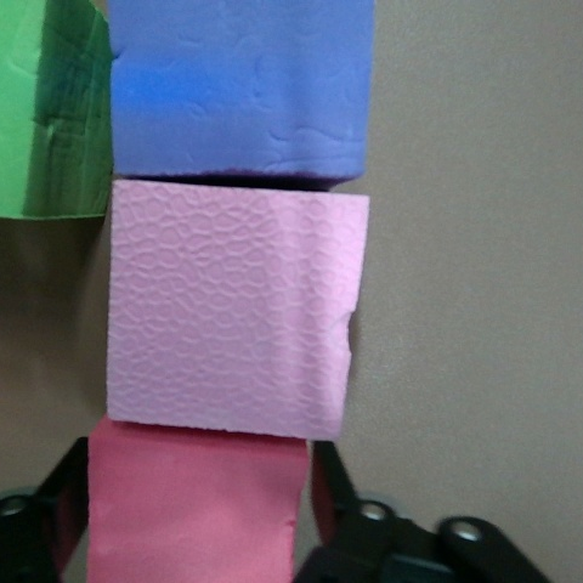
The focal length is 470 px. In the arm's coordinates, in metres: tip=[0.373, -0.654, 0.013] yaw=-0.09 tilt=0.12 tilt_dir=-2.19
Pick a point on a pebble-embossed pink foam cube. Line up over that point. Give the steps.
Pebble-embossed pink foam cube: pixel (230, 305)
Going straight down, the gripper lands at: (206, 474)
Offset right in the picture ≈ 0.013 m
Offset up in the picture ≈ 0.069 m
Picture right, in the arm's axes = (cos(yaw), sin(yaw)) = (cos(-0.09), sin(-0.09)) = (0.996, -0.090)
Picture up, in the arm's axes = (-sin(yaw), cos(yaw)) = (0.090, 0.996)
Move = offset right × picture right + offset up × picture up = 0.013 × (0.996, -0.090) + 0.069 × (0.090, 0.996) = (0.019, 0.068) m
New position = tip + move = (0.373, -0.654) + (0.019, 0.068) = (0.392, -0.586) m
Distance to move = √(0.019² + 0.068²) = 0.071 m
Lined up already (within 0.02 m)? 0.071 ≥ 0.02, so no
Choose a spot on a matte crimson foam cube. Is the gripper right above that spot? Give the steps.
Matte crimson foam cube: pixel (196, 516)
Going straight down, the gripper lands at: (206, 474)
Offset right in the picture ≈ 0.002 m
Offset up in the picture ≈ 0.012 m (measured in the arm's xy plane; from this camera angle, the point appears below the landing spot)
Picture right, in the arm's axes = (cos(yaw), sin(yaw)) = (cos(-0.09), sin(-0.09)) = (0.996, -0.090)
Picture up, in the arm's axes = (-sin(yaw), cos(yaw)) = (0.090, 0.996)
Move = offset right × picture right + offset up × picture up = 0.002 × (0.996, -0.090) + 0.012 × (0.090, 0.996) = (0.003, 0.012) m
New position = tip + move = (0.373, -0.654) + (0.003, 0.012) = (0.376, -0.642) m
Distance to move = √(0.003² + 0.012²) = 0.012 m
Lined up (within 0.02 m)? 0.012 < 0.02, so yes
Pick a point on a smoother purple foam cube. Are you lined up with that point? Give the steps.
Smoother purple foam cube: pixel (238, 86)
Going straight down, the gripper lands at: (206, 474)
Offset right in the picture ≈ 0.014 m
Offset up in the picture ≈ 0.119 m
Picture right, in the arm's axes = (cos(yaw), sin(yaw)) = (cos(-0.09), sin(-0.09)) = (0.996, -0.090)
Picture up, in the arm's axes = (-sin(yaw), cos(yaw)) = (0.090, 0.996)
Move = offset right × picture right + offset up × picture up = 0.014 × (0.996, -0.090) + 0.119 × (0.090, 0.996) = (0.025, 0.117) m
New position = tip + move = (0.373, -0.654) + (0.025, 0.117) = (0.398, -0.537) m
Distance to move = √(0.025² + 0.117²) = 0.120 m
Lined up (within 0.02 m)? 0.120 ≥ 0.02, so no
